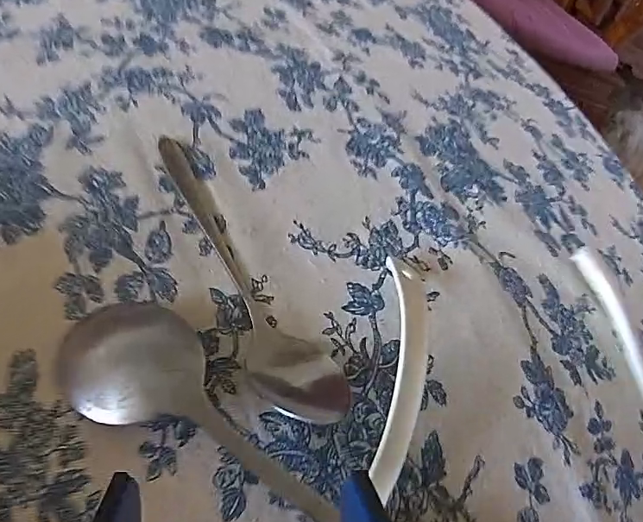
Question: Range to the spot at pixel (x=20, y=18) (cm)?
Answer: 26.3 centimetres

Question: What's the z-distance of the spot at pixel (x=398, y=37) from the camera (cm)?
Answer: 37.0 centimetres

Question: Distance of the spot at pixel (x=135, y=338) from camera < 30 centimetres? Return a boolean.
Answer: true

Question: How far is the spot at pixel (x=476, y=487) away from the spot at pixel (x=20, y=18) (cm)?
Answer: 34.2 centimetres

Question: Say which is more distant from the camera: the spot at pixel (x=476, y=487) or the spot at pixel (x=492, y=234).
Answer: the spot at pixel (x=492, y=234)

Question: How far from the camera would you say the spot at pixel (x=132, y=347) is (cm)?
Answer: 14.3 centimetres

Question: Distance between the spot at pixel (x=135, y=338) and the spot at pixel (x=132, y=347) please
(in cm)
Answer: 0.3 centimetres

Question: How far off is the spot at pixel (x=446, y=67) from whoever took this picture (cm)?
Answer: 36.3 centimetres

